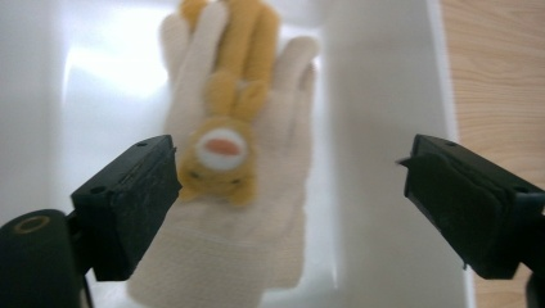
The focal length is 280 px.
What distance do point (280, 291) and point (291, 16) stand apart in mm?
209

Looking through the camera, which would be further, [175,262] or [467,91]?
[467,91]

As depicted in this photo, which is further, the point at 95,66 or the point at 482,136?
the point at 482,136

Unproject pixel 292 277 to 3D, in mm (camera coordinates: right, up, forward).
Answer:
(14, -86, 193)

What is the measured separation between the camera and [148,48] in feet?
0.603

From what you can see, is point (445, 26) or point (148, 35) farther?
point (445, 26)

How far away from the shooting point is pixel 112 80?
6.87 inches

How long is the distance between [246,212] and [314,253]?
3.22 inches

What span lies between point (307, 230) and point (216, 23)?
0.497ft

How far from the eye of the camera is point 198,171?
134 millimetres

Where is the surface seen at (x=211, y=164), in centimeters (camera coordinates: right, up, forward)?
(-3.0, -0.5, 13.6)

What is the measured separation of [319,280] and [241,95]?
0.145 m

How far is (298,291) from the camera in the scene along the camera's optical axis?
0.199m

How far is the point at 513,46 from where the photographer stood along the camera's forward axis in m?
0.312

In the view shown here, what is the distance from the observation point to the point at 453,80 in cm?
27.5

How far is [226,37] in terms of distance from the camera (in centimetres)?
16.4

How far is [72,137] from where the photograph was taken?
0.163 meters
